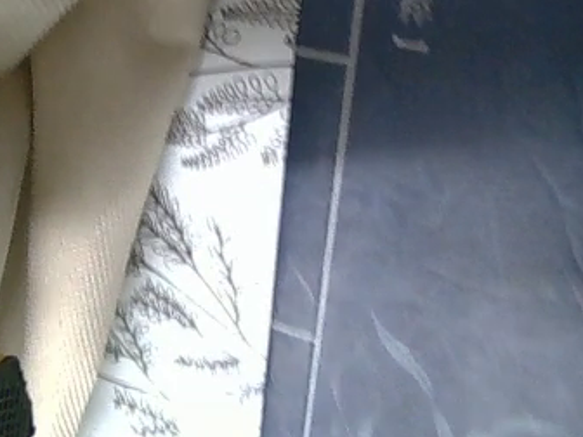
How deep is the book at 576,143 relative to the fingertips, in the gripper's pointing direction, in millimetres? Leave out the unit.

12

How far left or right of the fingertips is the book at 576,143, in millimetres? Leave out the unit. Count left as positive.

-33

